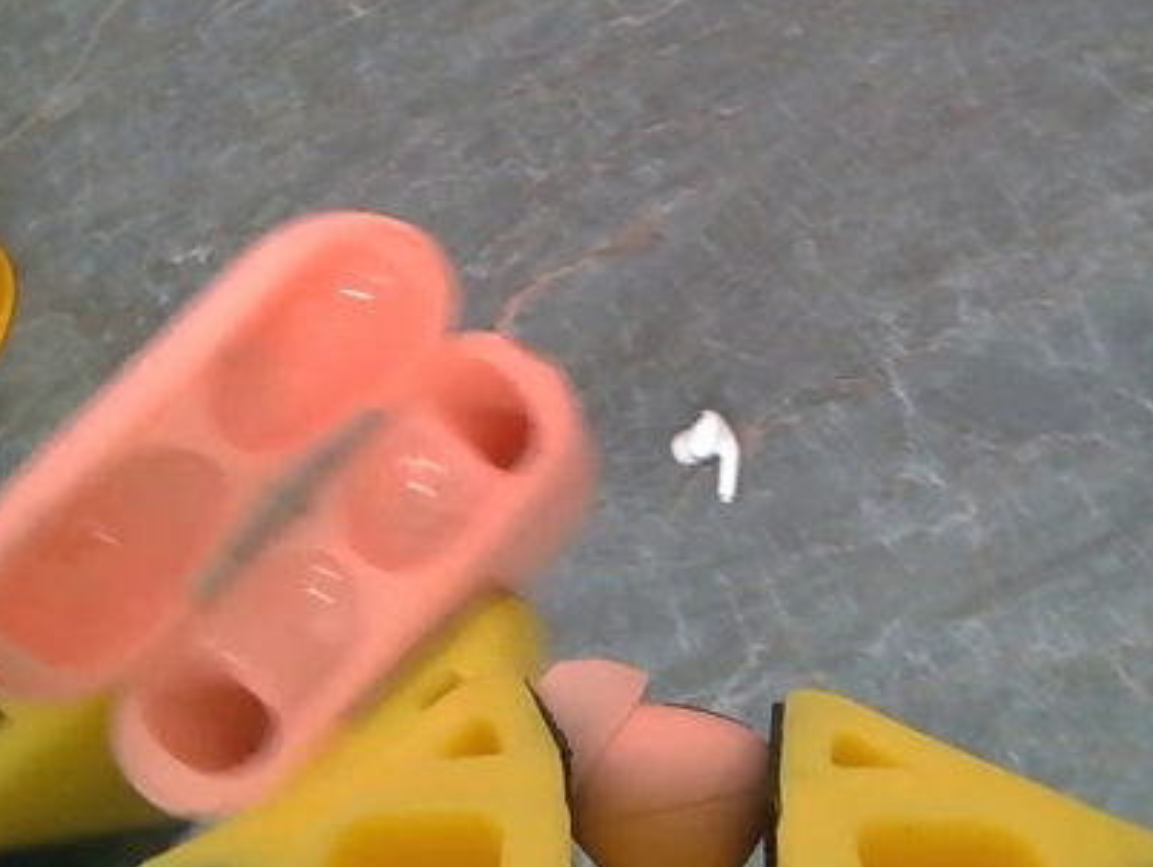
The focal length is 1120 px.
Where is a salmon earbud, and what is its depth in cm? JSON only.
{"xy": [669, 782], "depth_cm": 9.1}
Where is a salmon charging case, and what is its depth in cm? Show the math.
Pixel: (110, 575)
Endpoints: (100, 690), (473, 333)
Size in the image = √((473 − 100)² + (690 − 333)²) = 516 px
Actual size ≈ 5.3 cm
Distance from the camera = focal length × actual size / size in the image = 1120 × 5.3 / 516 = 11.5 cm
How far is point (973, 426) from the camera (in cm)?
39.2
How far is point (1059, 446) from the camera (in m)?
0.382
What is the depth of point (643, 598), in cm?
40.4
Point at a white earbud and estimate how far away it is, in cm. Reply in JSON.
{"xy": [709, 437], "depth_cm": 40.6}
